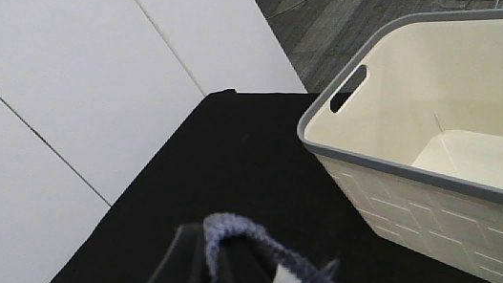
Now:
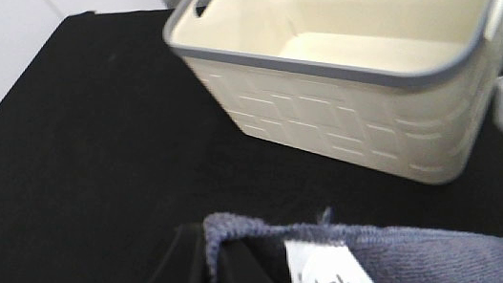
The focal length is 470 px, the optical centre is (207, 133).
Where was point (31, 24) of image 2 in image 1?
[177, 99]
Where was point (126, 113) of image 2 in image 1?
[254, 194]
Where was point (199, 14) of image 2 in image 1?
[334, 110]
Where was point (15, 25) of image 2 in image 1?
[164, 100]
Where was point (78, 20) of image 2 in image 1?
[219, 98]
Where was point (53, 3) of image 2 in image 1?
[199, 81]
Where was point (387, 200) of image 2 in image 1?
out of view
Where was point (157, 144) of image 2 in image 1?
[282, 231]
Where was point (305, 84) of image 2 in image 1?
[449, 199]
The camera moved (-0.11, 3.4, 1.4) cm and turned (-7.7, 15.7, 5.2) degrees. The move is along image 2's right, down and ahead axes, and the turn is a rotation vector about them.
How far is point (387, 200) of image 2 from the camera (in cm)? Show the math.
Match in image 1: out of view, so can't triangulate
Estimated depth ≈ 55.8 cm
